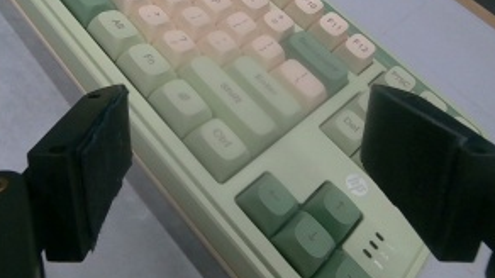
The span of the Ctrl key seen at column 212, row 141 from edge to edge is 0.022 m.
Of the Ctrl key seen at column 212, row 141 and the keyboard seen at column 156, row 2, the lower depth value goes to the Ctrl key.
